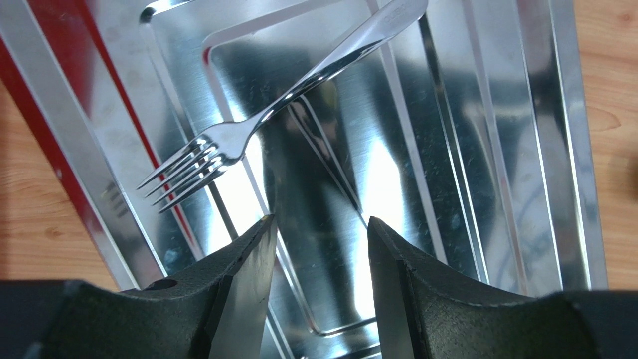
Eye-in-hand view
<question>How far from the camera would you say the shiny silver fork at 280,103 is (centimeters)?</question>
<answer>Close to 16.3 cm.</answer>
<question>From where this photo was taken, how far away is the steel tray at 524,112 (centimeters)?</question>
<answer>Maybe 16.9 cm.</answer>
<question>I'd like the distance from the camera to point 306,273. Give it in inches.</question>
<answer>7.3 in, roughly.</answer>
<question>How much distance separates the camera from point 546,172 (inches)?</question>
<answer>Depth: 7.0 in.</answer>
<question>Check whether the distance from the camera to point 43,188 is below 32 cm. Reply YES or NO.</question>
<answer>YES.</answer>
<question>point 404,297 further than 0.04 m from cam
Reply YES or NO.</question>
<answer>YES.</answer>
